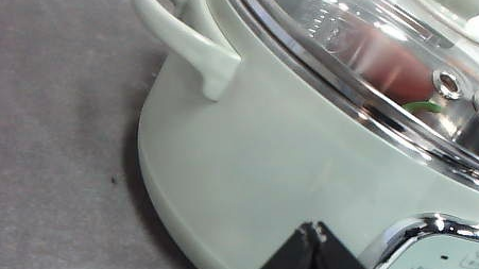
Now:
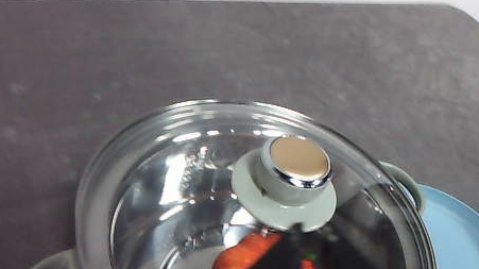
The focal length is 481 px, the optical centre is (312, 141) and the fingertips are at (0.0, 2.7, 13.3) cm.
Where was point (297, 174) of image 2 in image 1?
out of view
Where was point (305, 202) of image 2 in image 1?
[471, 10]
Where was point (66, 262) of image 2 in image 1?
out of view
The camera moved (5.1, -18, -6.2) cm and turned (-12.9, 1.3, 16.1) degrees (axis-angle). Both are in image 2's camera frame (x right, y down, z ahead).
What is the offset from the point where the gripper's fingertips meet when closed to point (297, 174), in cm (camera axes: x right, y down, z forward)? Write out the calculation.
Match in image 1: out of view, so can't triangulate
Estimated depth ≈ 28.3 cm
Right of the camera = (x − centre x) × depth ÷ focal length = (297 − 312) × 28.3 ÷ 481 = -0.9 cm
Down from the camera = (y − centre y) × depth ÷ focal length = (174 − 141) × 28.3 ÷ 481 = 1.9 cm
From the fingertips = (right, down, depth) − fingertips = (-0.9, 1.9, 28.3) − (0.0, 2.7, 13.3) = (-0.9, -0.8, 15.0) cm
Is that point where the fingertips would close? no
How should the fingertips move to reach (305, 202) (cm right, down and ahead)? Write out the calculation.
Match in image 1: (471, 10)
Lens distortion: small
Corrected for the turn = (471, 10) rotated by (12.9, -1.3, -16.1) degrees = (412, -157)
Disparity in y = -157 − 202 = -359 px
Pixels from centre = -157 − 141 = -298 px
Depth = (focal length × move down − pixels from centre × move ahead) ÷ disparity = (481 × (-18) − (-298) × (-6.2)) ÷ (-359) = (-8658 − 1847.6) ÷ (-359) = -10505.6 ÷ (-359) = 29.3 cm
Right of the camera = (x − centre x) × depth ÷ focal length = (305 − 312) × 29.3 ÷ 481 = -0.4 cm
Down from the camera = (y − centre y) × depth ÷ focal length = (202 − 141) × 29.3 ÷ 481 = 3.7 cm
From the fingertips = (right, down, depth) − fingertips = (-0.4, 3.7, 29.3) − (0.0, 2.7, 13.3) = (-0.4, 1.0, 16.0) cm
Is that point where the fingertips would close? no
